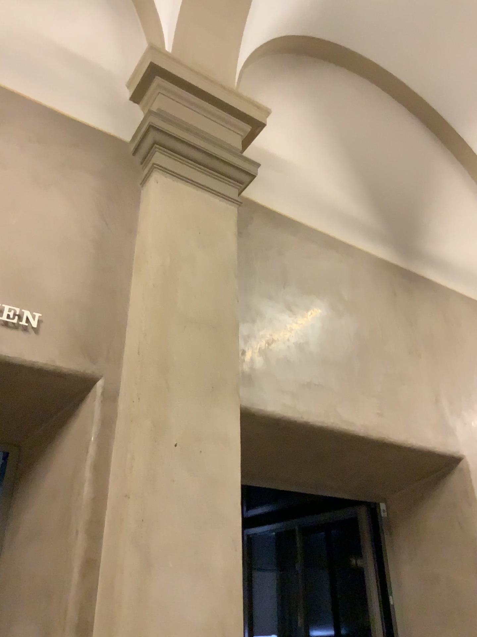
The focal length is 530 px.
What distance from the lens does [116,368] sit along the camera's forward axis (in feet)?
7.73

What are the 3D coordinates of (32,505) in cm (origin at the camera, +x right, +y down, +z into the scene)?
(-90, 85, 232)

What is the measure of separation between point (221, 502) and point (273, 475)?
1131 mm

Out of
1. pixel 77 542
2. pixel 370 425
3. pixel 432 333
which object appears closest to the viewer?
pixel 77 542

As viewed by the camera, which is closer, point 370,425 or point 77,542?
point 77,542

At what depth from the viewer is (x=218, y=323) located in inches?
105

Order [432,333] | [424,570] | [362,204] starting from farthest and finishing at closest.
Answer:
[362,204] > [432,333] > [424,570]

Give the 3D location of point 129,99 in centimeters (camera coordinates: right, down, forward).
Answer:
(-68, -133, 331)

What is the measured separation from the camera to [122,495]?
79.3 inches

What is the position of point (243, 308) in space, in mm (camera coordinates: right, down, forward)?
(35, -20, 3047)

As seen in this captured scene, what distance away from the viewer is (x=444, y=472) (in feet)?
11.7

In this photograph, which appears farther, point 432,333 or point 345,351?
point 432,333

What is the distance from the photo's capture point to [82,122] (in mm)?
2984

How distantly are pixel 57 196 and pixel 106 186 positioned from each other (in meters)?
0.32

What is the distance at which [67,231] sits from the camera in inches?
102

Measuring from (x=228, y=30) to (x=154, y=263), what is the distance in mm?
2047

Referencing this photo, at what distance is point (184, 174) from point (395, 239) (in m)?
2.15

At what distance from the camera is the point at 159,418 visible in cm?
222

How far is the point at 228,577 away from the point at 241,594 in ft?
0.29

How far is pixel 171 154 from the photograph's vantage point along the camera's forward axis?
299 centimetres

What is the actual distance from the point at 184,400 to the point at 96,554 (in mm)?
698

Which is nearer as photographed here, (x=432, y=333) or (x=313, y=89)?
(x=432, y=333)

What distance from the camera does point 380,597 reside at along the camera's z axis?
351 centimetres
